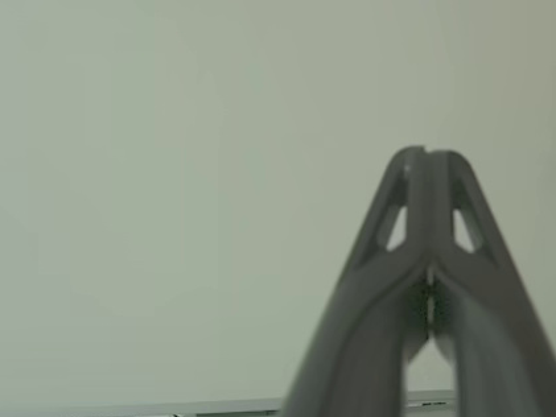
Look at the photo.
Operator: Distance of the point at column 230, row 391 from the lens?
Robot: 94.1 cm
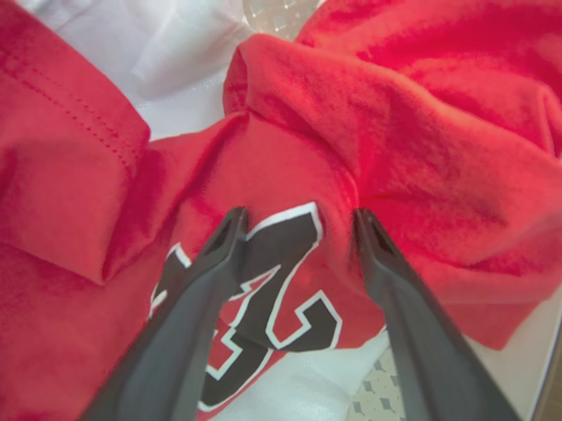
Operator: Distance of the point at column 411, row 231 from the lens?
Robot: 10.1 cm
